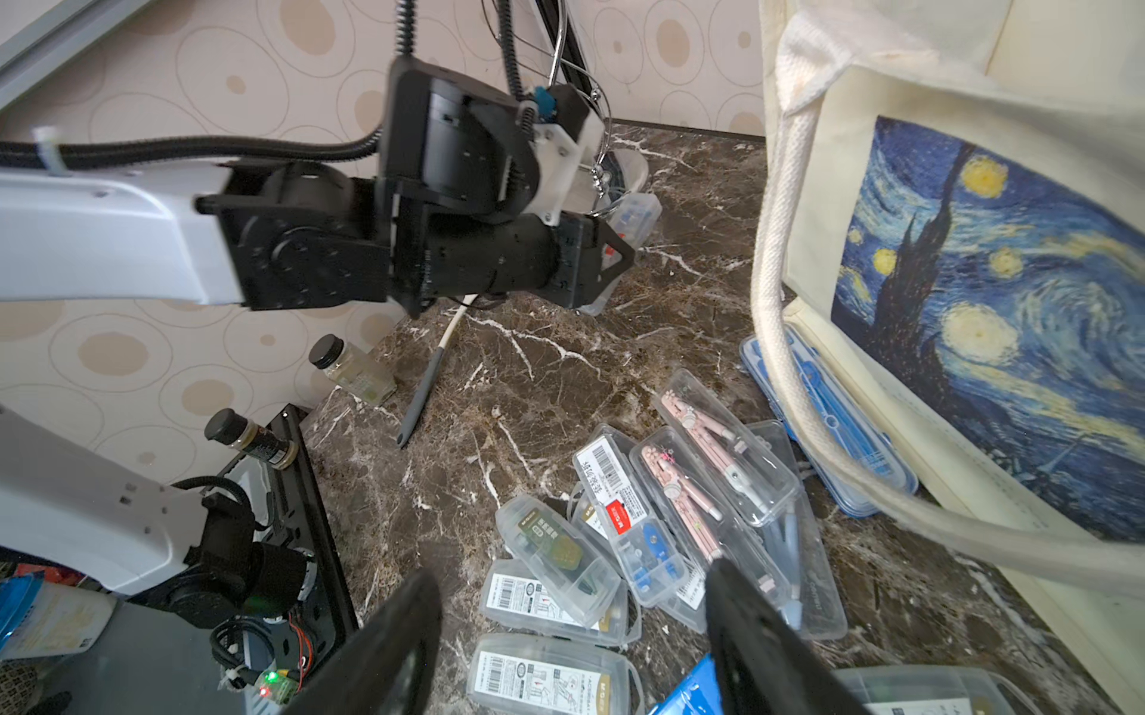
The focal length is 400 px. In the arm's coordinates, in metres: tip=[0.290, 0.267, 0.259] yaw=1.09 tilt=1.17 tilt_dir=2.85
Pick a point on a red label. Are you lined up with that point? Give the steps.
Red label: pixel (618, 512)
Spot straight below the gripper: (712, 655)
Offset right in the picture ≈ -0.049 m
Offset up in the picture ≈ 0.084 m
Picture right, in the arm's axes = (cos(yaw), sin(yaw)) = (cos(1.09), sin(1.09)) = (0.462, 0.887)
Picture up, in the arm's axes = (-sin(yaw), cos(yaw)) = (-0.887, 0.462)
Move = offset right × picture right + offset up × picture up = -0.049 × (0.462, 0.887) + 0.084 × (-0.887, 0.462) = (-0.097, -0.005) m
New position = tip + move = (0.290, 0.267) + (-0.097, -0.005) = (0.193, 0.262) m
Length of the move = √((-0.097)² + (-0.005)²) = 0.097 m
Lined up (within 0.02 m)? 0.097 ≥ 0.02, so no
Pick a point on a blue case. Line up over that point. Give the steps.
Blue case: pixel (868, 445)
Spot straight below the gripper: (712, 655)
Offset right in the picture ≈ 0.133 m
Offset up in the picture ≈ 0.112 m
Picture right, in the arm's axes = (cos(yaw), sin(yaw)) = (cos(1.09), sin(1.09)) = (0.462, 0.887)
Picture up, in the arm's axes = (-sin(yaw), cos(yaw)) = (-0.887, 0.462)
Move = offset right × picture right + offset up × picture up = 0.133 × (0.462, 0.887) + 0.112 × (-0.887, 0.462) = (-0.038, 0.170) m
New position = tip + move = (0.290, 0.267) + (-0.038, 0.170) = (0.252, 0.437) m
Length of the move = √((-0.038)² + 0.170²) = 0.174 m
Lined up already (within 0.02 m)? 0.174 ≥ 0.02, so no
